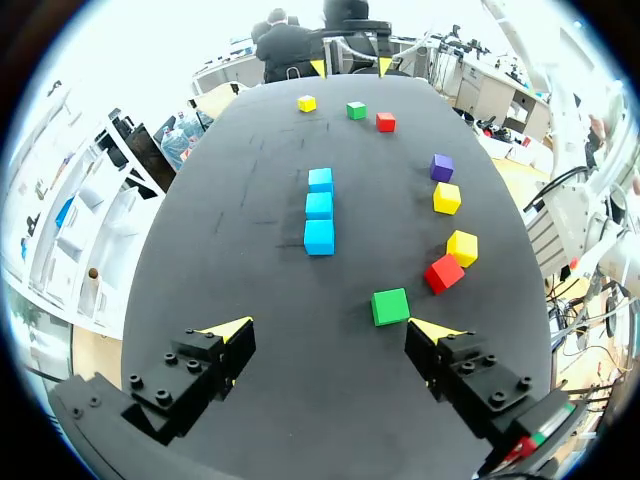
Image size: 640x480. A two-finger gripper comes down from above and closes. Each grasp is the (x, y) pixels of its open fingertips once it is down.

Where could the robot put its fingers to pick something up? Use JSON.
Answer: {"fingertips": [[426, 198], [460, 206]]}

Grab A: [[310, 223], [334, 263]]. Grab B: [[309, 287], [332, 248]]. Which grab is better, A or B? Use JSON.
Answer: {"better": "A", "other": "finger_hits_object"}

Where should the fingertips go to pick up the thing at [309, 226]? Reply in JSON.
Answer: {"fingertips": [[299, 242], [343, 241]]}

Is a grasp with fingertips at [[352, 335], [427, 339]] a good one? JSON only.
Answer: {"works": false, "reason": "slips"}

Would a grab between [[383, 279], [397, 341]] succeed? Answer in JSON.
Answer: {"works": true}

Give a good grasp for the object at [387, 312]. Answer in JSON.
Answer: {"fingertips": [[362, 314], [411, 305]]}

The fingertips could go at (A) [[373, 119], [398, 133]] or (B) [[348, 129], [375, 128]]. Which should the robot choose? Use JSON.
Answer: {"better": "A", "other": "misses"}

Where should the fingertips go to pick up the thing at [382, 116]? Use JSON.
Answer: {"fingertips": [[371, 125], [397, 125]]}

